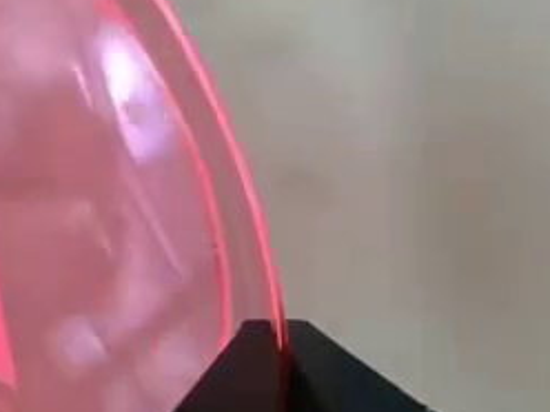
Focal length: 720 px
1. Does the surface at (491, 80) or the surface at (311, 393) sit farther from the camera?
It would be the surface at (491, 80).
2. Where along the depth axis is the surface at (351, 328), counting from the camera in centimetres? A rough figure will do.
Close to 27 cm.
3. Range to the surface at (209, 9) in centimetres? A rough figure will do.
27 cm or so.
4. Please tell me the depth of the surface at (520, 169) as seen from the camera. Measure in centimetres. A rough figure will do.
Depth: 25 cm.
